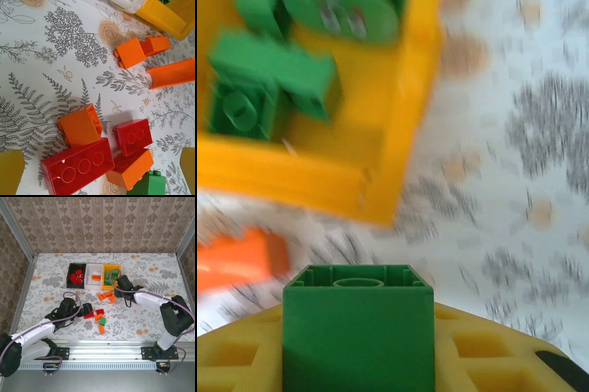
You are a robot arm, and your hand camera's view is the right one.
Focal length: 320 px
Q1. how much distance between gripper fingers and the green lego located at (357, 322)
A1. About 3.5 cm straight-line.

